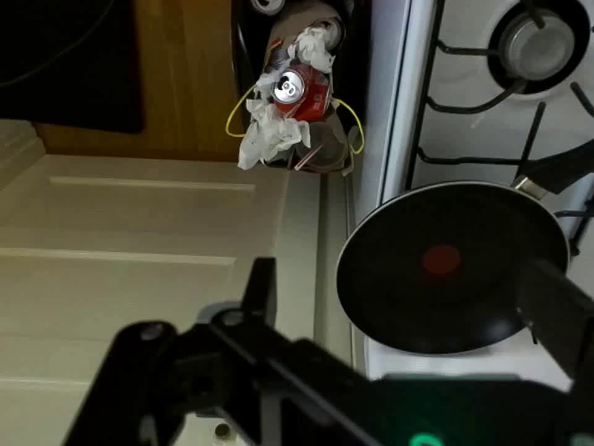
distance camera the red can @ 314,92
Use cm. 73.5
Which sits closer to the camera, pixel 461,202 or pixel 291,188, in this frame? pixel 461,202
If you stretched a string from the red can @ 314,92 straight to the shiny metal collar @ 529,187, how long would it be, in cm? 39.3
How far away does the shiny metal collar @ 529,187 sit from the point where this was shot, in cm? 45.1
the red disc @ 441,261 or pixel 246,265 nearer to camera red disc @ 441,261
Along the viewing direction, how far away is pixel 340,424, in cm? 7.5
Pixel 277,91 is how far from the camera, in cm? 71.0
